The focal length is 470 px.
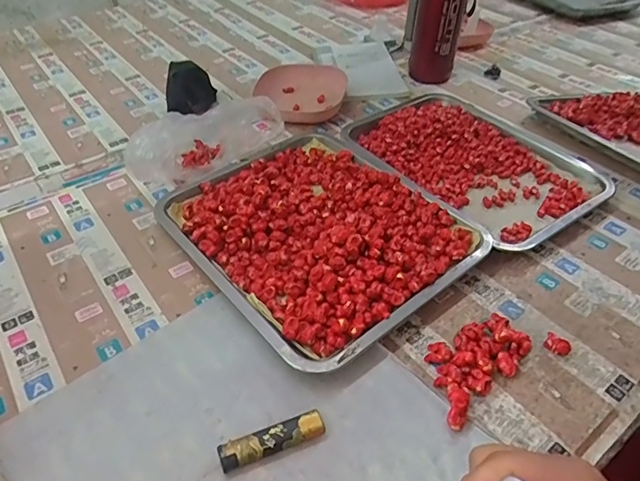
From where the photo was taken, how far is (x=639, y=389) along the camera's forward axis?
40.1cm

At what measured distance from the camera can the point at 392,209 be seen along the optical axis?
0.537 meters

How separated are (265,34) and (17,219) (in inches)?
24.08

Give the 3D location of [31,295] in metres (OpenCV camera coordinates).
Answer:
(-0.288, 0.054, 0.473)

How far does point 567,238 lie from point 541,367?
185mm

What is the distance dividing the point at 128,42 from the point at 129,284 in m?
0.656

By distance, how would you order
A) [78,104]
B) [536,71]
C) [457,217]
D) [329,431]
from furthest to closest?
[536,71], [78,104], [457,217], [329,431]

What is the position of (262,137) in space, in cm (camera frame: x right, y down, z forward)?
(-7.3, -13.1, 60.2)

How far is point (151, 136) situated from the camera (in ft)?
1.751

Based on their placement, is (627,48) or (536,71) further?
(627,48)

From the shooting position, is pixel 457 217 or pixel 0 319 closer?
pixel 0 319

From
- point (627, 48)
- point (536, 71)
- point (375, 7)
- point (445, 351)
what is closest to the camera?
point (445, 351)

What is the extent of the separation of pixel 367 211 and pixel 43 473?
14.66 inches

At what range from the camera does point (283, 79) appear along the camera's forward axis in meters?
0.787

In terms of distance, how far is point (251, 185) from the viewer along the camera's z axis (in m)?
0.553

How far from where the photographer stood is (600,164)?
2.032 ft

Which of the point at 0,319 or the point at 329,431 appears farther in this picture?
the point at 0,319

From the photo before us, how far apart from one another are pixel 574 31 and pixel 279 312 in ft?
3.348

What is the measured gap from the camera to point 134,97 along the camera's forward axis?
0.774 meters

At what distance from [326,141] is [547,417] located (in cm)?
42.1

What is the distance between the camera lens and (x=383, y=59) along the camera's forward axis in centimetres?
84.9

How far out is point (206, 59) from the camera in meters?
0.877

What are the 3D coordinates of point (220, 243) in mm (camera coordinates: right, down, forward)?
(-105, 3, 503)
